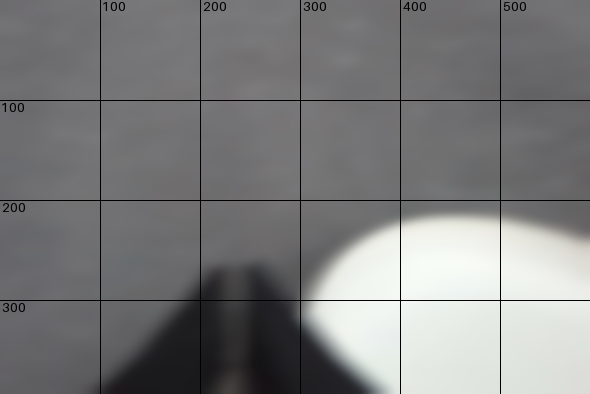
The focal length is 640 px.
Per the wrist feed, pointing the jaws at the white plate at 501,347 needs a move down.
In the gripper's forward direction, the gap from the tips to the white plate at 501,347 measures 12 cm.
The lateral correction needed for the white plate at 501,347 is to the right.
